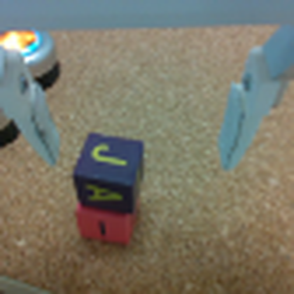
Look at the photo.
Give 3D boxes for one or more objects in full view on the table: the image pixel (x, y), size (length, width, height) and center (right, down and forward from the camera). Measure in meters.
- red cube: [92, 222], [0.038, 0.014, 0.034], [-0.026, 0.052, 0.245] m

